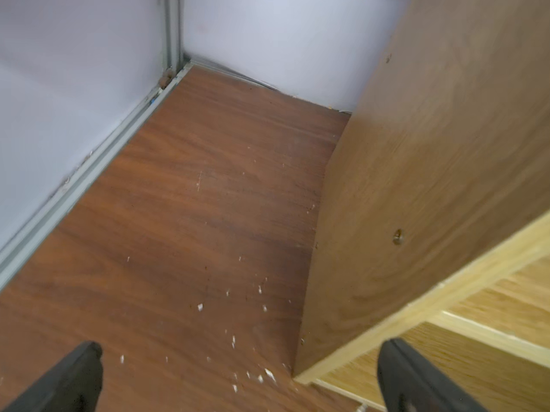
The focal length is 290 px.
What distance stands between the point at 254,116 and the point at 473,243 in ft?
1.262

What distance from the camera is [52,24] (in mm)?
257

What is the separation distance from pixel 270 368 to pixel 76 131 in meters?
0.340

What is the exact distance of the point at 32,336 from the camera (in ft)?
0.718

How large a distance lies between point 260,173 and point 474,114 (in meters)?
0.276

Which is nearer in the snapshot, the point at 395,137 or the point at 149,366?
the point at 395,137

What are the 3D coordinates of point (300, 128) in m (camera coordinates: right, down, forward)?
(0.037, -0.114, 0.458)

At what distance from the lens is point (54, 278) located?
0.247 meters

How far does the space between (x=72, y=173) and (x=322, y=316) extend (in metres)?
0.341

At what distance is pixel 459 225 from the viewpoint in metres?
0.115

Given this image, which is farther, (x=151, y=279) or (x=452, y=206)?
(x=151, y=279)

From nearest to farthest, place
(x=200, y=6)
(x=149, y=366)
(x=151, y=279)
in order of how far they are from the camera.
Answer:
(x=149, y=366) < (x=151, y=279) < (x=200, y=6)

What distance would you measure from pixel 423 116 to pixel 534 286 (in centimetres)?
8.8

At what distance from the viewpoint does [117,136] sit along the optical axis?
1.290 feet

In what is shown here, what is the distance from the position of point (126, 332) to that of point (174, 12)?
0.458m

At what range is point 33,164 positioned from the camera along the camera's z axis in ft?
0.946

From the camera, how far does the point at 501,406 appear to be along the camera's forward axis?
270 mm

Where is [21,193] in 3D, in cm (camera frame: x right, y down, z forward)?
(-28.2, -1.2, 28.5)

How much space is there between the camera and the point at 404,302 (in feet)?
0.437

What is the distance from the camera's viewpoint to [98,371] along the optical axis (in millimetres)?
91

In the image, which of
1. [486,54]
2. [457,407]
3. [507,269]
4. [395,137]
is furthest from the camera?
[395,137]

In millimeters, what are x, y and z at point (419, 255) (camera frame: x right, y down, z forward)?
(59, 19, 134)

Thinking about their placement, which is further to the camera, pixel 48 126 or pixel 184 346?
pixel 48 126
